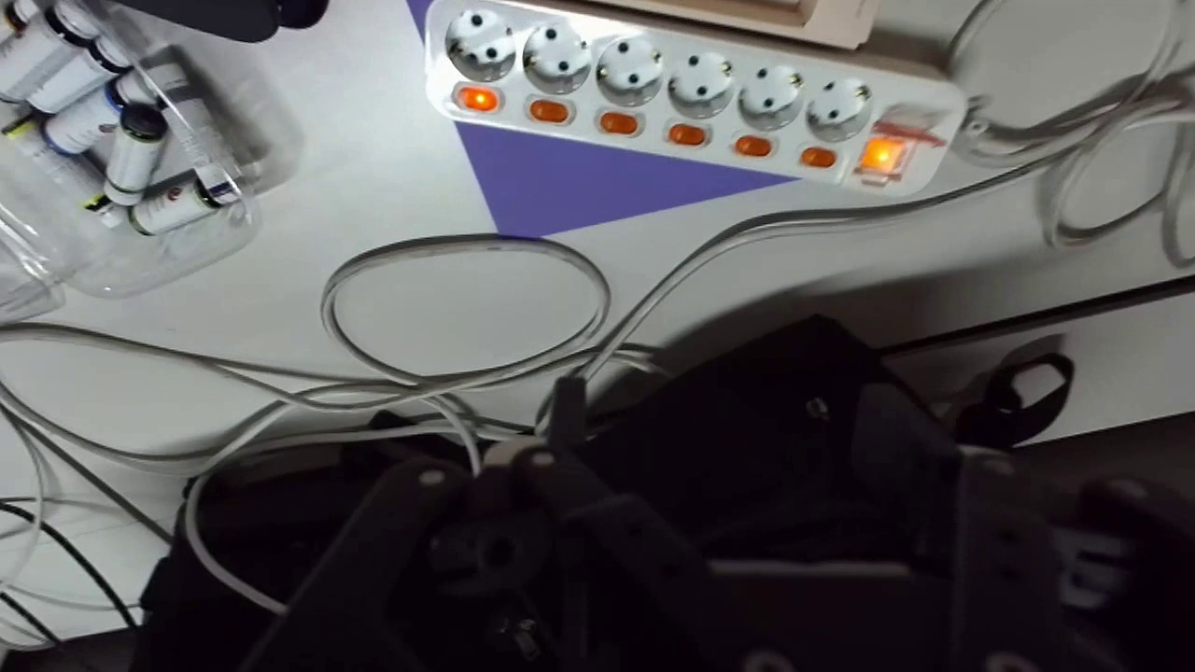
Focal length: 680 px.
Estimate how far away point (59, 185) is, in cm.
44.4
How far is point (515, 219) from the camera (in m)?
0.491
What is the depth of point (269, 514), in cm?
59.1
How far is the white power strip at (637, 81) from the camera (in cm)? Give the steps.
Physical size: about 31.1 cm
Edge pixels: (427, 45), (953, 137)
Size in pixels = sqrt((953 - 427)^2 + (137 - 45)^2) = 534 px
Depth = focal length * physical size / size in pixels = 680 * 31.1 / 534 = 39.6 cm
